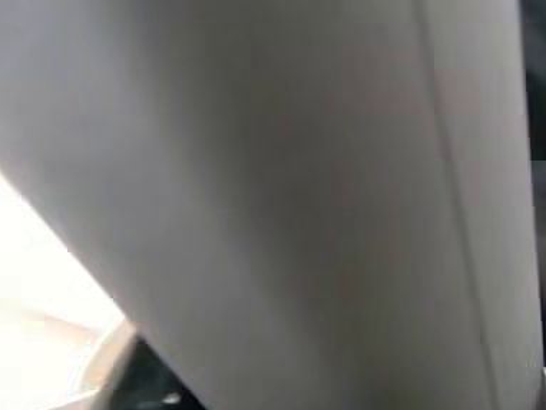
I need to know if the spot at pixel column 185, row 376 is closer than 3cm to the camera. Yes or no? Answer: no
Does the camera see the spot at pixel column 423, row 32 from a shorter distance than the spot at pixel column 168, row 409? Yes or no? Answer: yes
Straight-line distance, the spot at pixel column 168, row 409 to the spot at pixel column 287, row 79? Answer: about 4.1cm
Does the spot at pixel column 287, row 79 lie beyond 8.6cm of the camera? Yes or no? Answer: no
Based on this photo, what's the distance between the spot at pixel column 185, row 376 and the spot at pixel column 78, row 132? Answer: about 3.1cm
